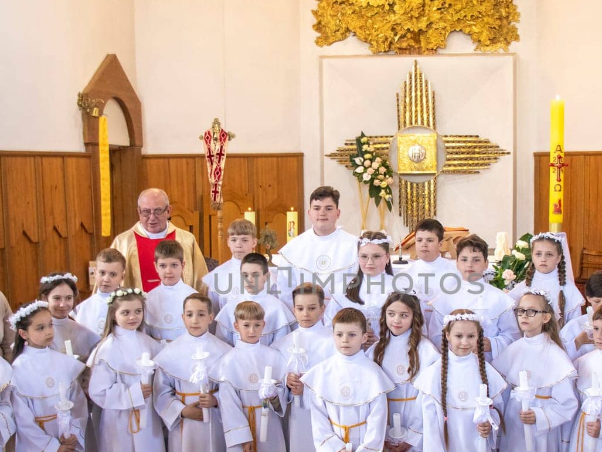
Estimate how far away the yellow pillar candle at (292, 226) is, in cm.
870.3
